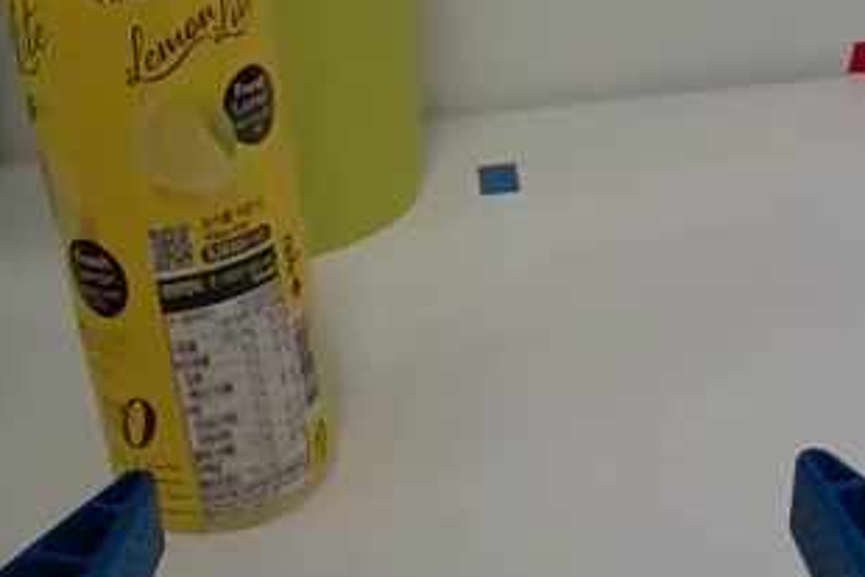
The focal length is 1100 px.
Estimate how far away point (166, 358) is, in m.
0.275
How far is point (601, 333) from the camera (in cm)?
38.8
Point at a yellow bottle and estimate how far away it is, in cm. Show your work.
Pixel: (140, 26)
Endpoints: (41, 142), (284, 105)
Size in pixels = √((284 − 41)² + (142 − 105)²) = 246 px
Physical size ≈ 5.9 cm
Depth = focal length × physical size ÷ size in pixels = 1100 × 5.9 ÷ 246 = 26.4 cm
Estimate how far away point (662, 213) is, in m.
0.480
